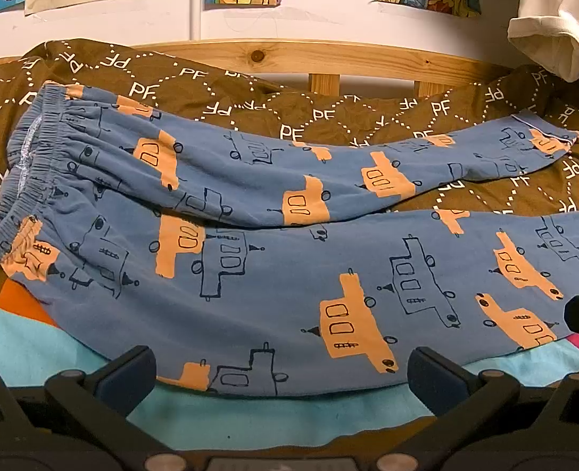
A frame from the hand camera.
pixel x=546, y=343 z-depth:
23.3 centimetres.
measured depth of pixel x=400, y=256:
32.0 centimetres.
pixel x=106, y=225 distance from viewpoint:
26.2 centimetres.
